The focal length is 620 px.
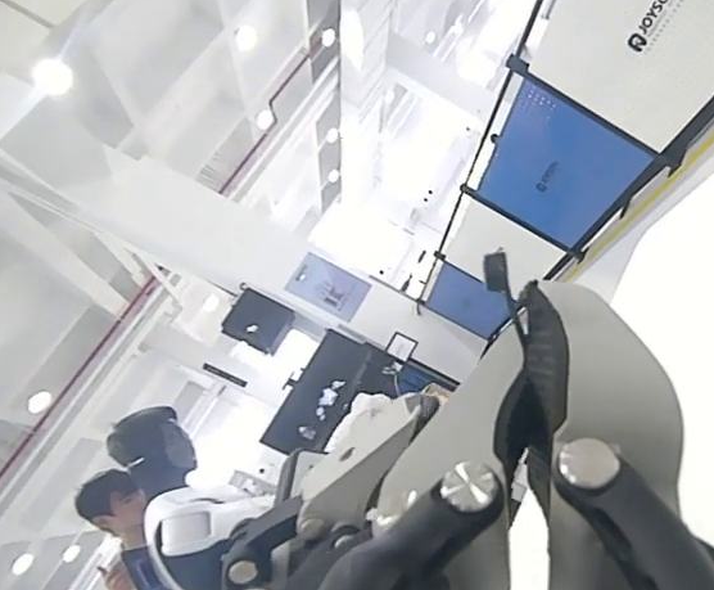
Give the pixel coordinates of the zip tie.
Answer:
(496, 271)

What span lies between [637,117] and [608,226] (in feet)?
3.41

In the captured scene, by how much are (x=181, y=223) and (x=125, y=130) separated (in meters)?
1.14

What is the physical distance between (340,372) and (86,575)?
4.34 meters

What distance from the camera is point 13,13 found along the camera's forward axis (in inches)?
207.62

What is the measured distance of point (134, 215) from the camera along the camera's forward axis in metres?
5.89

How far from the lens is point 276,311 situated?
5772 mm

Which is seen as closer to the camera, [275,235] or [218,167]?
[275,235]

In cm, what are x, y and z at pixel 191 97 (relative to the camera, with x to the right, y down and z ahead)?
(-147.6, -195.8, 670.8)

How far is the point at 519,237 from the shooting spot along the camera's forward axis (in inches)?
164.56

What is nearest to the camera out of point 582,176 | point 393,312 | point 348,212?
point 582,176

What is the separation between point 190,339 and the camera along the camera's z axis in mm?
6789

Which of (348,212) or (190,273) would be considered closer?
(190,273)

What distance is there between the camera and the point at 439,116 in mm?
6747

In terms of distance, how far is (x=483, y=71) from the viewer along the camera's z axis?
259.83 inches

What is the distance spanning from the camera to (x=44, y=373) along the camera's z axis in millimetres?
6967

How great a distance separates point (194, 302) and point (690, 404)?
6655 millimetres

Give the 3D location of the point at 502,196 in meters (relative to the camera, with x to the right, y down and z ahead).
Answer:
(1.046, -0.685, 3.954)
